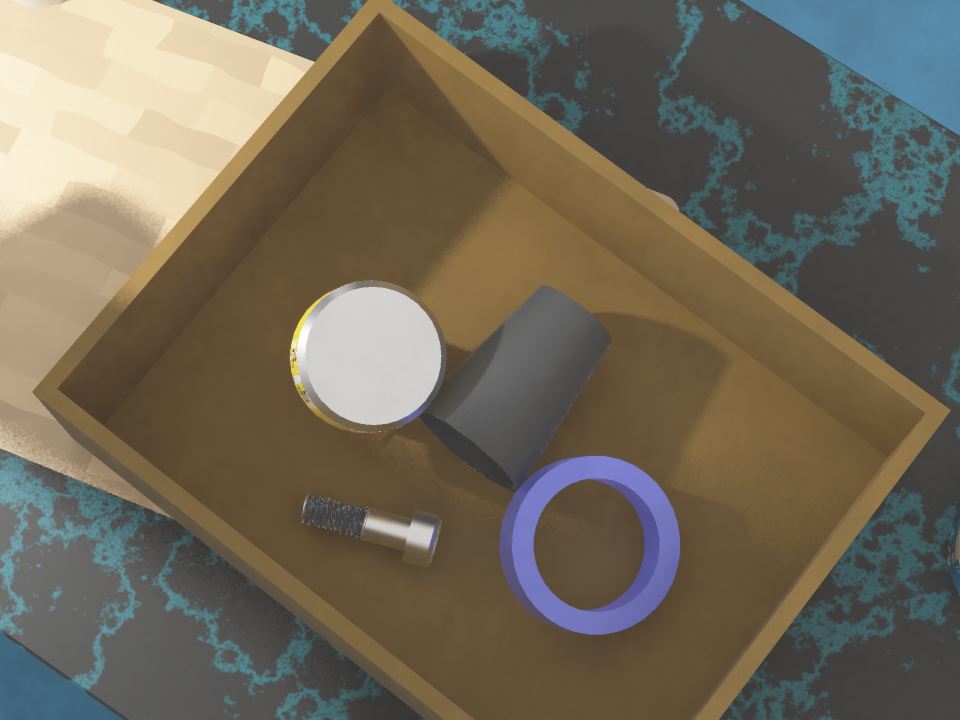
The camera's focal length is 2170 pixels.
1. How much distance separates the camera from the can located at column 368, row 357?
About 1.21 m.
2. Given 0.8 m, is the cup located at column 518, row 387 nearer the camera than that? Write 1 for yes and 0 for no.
0
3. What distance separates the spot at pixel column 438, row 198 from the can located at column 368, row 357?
About 0.16 m.
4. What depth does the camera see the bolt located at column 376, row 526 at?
About 1.26 m.
